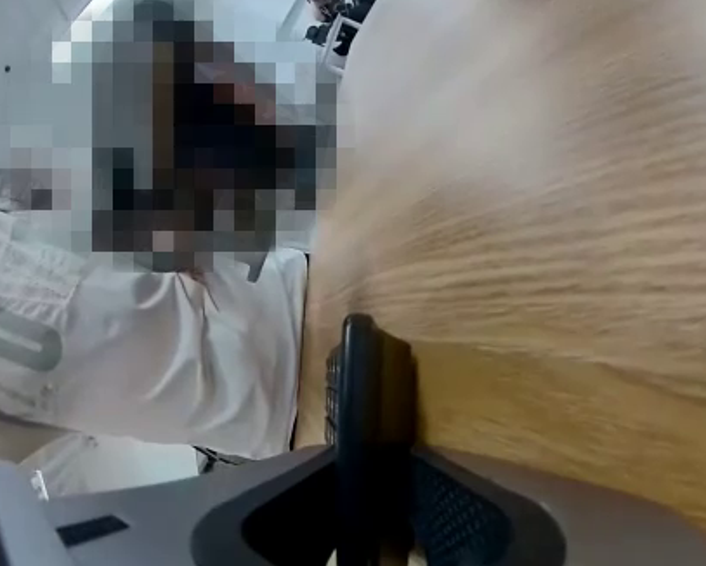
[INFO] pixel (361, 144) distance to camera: 235 millimetres.
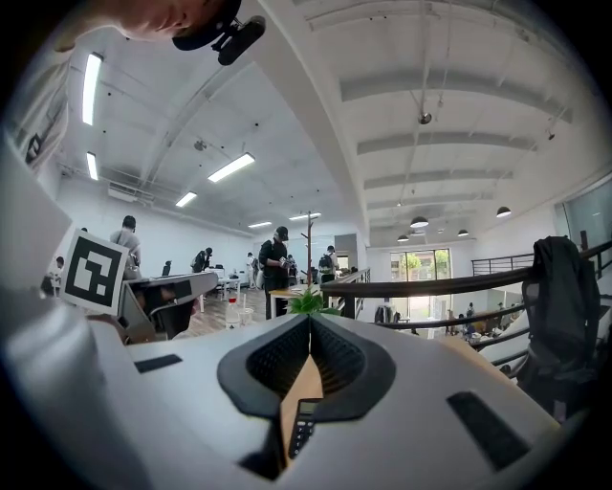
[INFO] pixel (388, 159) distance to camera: 3317 millimetres.
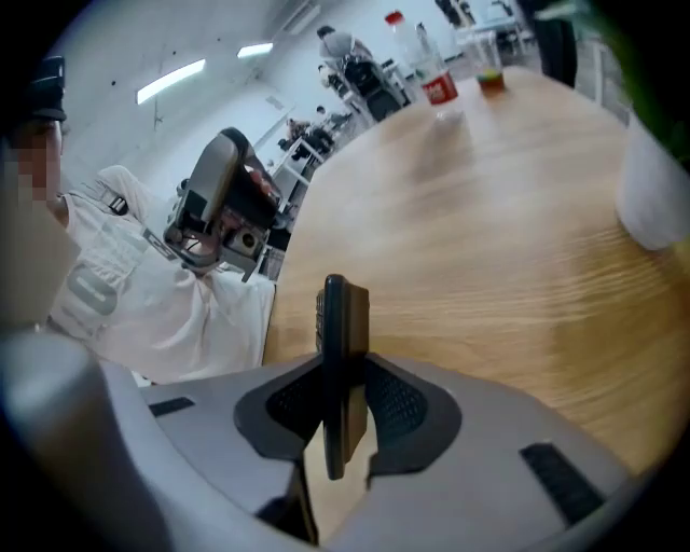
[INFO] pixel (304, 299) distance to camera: 315 millimetres.
